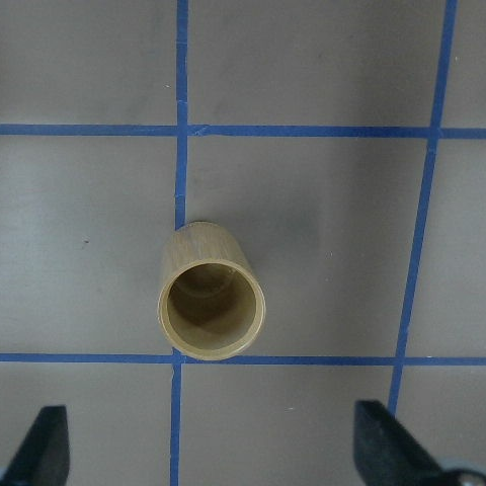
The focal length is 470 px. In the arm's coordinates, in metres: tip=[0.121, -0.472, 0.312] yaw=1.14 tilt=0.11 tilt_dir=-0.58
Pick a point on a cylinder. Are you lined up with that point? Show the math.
Cylinder: pixel (210, 303)
Spot straight below the gripper: (194, 270)
Offset right in the picture ≈ 0.017 m
Offset up in the picture ≈ -0.059 m
Picture right, in the arm's axes = (cos(yaw), sin(yaw)) = (cos(1.14), sin(1.14)) = (0.418, 0.909)
Picture up, in the arm's axes = (-sin(yaw), cos(yaw)) = (-0.909, 0.418)
Move = offset right × picture right + offset up × picture up = 0.017 × (0.418, 0.909) + (-0.059) × (-0.909, 0.418) = (0.061, -0.009) m
New position = tip + move = (0.121, -0.472) + (0.061, -0.009) = (0.182, -0.481) m
Distance to move = √(0.061² + (-0.009)²) = 0.062 m
Lined up (within 0.02 m)? 0.062 ≥ 0.02, so no
